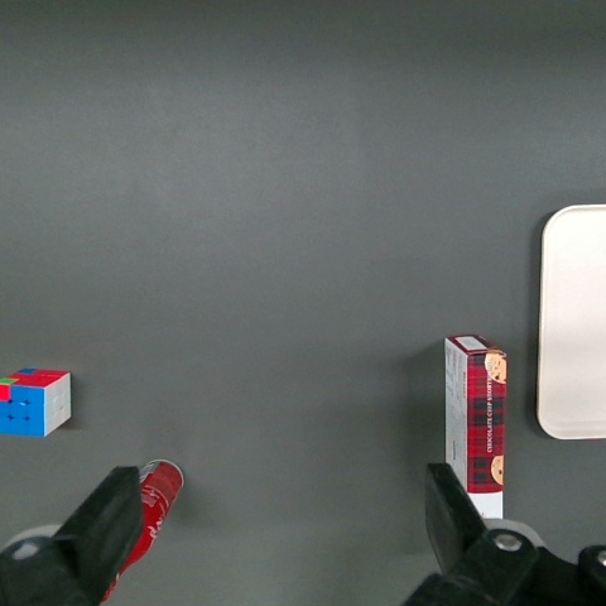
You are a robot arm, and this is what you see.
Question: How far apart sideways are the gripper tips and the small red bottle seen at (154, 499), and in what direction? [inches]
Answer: 6.0 in to the left

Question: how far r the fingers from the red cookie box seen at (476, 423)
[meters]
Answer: 0.364 m

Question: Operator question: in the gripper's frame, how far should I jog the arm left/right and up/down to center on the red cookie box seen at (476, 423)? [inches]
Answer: 6.8 in to the right, 4.4 in down

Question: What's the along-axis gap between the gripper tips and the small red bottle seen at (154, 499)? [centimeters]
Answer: 31.1 cm

